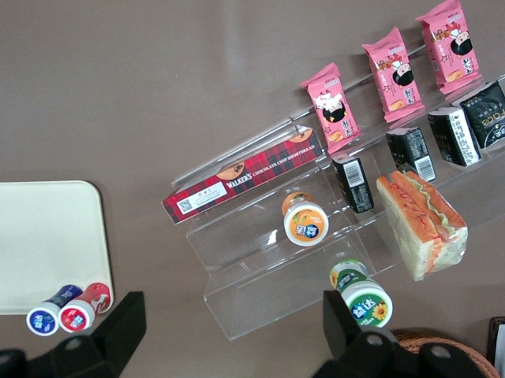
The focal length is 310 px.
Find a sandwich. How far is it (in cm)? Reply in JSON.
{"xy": [430, 231], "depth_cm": 30.1}
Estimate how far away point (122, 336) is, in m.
0.116
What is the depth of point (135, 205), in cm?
56.0
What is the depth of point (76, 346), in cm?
9.4
